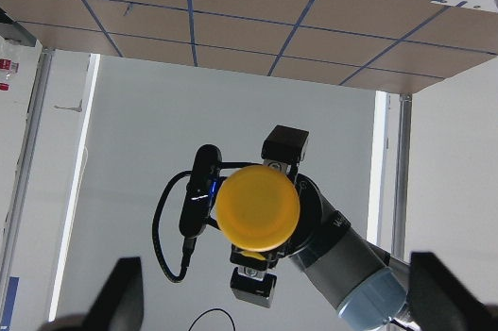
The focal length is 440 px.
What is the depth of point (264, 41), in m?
1.12
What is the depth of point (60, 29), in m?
1.20
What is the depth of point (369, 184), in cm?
242.3
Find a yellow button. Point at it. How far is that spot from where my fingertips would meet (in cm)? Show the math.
Where the fingertips would meet: pixel (274, 267), depth ≈ 16.0 cm
Yellow button: pixel (256, 201), depth ≈ 20.3 cm
Forward = object depth - fingertip depth = 20.3 - 16.0 = 4.3 cm
Right of the fingertips ≈ -0.5 cm
Down from the fingertips ≈ -1.5 cm
Straight-line distance = sqrt(forward^2 + right^2 + down^2) = sqrt(4.3^2 + (-0.5)^2 + (-1.5)^2) = 4.6 cm
